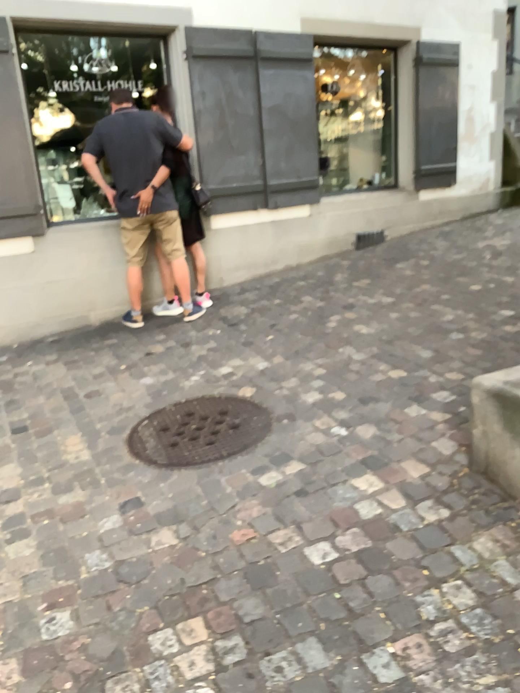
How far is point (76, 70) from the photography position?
434 centimetres

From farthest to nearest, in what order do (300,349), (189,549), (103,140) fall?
(103,140)
(300,349)
(189,549)

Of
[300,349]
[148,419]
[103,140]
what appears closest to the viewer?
[148,419]

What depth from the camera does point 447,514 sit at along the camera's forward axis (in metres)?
2.07

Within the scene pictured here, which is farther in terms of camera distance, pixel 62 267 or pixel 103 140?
pixel 62 267

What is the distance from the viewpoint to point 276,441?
8.63 ft

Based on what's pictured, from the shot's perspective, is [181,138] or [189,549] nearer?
[189,549]

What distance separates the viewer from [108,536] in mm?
2102

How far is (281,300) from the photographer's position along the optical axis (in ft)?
15.2

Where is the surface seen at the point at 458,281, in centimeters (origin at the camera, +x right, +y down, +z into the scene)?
(155, -50, 460)

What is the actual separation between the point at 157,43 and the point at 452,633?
4.52 meters

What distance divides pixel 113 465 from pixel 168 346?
1.50m

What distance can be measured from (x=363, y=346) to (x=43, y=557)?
7.23ft

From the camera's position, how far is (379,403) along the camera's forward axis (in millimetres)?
2863

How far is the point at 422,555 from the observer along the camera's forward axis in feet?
6.22

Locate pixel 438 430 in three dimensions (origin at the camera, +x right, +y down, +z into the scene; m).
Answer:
(0.78, 0.38, 2.57)

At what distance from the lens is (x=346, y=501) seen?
217 cm

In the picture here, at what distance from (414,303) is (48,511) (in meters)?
2.92

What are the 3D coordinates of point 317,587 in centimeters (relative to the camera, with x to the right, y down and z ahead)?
(17, 75, 180)

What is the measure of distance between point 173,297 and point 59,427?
1.87 metres

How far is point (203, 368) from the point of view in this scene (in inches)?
140

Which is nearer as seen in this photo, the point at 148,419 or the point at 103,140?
the point at 148,419

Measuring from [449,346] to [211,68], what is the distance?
9.92 ft
